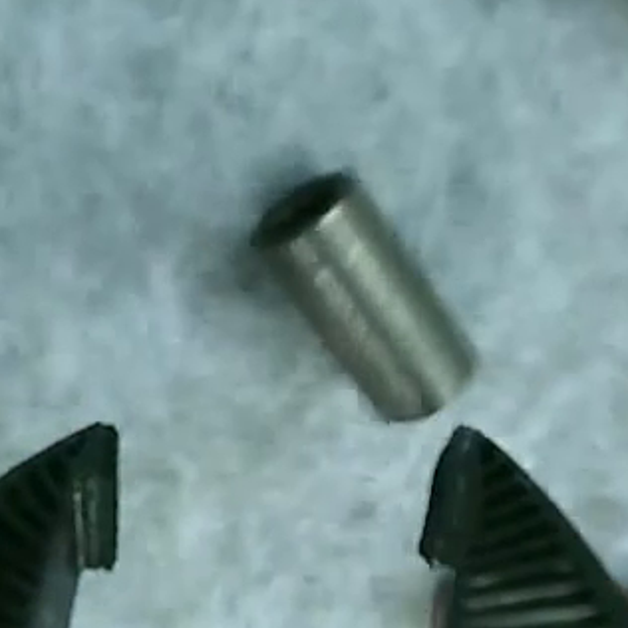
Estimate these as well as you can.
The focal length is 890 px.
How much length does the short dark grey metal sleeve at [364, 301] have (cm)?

3.8

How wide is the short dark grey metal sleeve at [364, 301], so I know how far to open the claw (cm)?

1.7

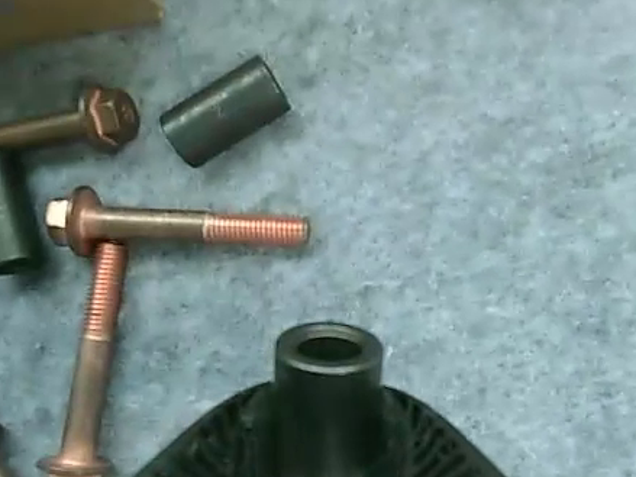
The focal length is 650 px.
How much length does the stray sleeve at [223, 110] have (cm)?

3.4

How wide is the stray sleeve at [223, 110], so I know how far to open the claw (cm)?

1.7

